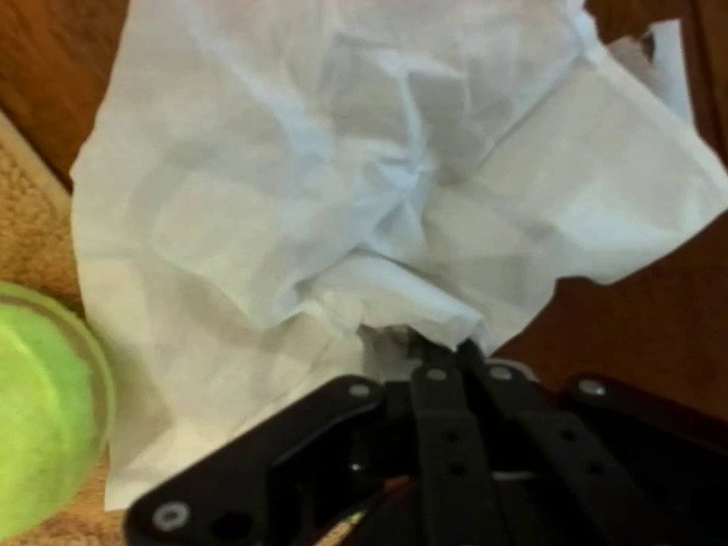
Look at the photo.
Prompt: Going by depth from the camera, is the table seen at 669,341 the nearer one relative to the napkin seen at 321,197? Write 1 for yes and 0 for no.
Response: 0

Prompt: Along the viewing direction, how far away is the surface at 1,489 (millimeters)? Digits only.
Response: 114

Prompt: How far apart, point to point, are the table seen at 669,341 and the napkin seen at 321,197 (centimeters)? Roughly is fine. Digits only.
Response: 12

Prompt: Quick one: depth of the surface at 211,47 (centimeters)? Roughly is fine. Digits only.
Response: 12

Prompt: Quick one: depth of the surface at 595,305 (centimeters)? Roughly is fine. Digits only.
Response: 17

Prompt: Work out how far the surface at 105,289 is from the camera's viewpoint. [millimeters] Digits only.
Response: 144

